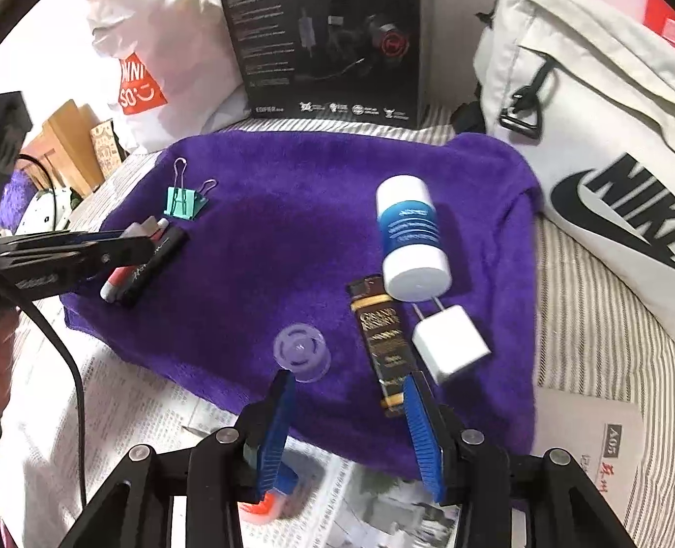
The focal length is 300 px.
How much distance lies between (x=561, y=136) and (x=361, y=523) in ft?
0.860

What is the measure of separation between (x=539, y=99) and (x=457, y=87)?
0.195 meters

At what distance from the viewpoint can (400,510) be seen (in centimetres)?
11.2

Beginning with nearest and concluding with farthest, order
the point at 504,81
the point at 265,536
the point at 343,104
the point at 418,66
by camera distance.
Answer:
the point at 265,536, the point at 504,81, the point at 418,66, the point at 343,104

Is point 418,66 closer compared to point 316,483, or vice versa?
point 316,483

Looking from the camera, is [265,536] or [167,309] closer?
[265,536]

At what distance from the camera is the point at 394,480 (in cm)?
12.2

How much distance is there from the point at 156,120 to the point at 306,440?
38.5 centimetres

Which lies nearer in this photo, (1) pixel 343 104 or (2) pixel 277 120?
(1) pixel 343 104

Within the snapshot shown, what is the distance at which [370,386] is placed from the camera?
0.147 metres

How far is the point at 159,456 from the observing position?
2.61 inches

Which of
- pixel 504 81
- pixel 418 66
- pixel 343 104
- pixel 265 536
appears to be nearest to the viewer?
pixel 265 536

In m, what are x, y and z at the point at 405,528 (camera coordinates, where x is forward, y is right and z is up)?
(0.106, 0.032, -0.124)

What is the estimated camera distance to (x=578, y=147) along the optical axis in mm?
140

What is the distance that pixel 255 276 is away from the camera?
19.8cm

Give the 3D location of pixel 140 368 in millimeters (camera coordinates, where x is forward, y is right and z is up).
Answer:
(174, -141, -63)

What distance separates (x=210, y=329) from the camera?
0.179 m

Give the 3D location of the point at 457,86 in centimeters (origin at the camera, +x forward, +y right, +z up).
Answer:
(30.3, 14.5, 23.8)

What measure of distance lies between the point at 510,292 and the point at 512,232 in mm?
47

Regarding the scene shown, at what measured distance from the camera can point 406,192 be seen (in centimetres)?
17.7

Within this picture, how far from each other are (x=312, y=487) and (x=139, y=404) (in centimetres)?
12.9

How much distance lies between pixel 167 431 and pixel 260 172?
8.76 inches

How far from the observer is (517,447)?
0.300ft
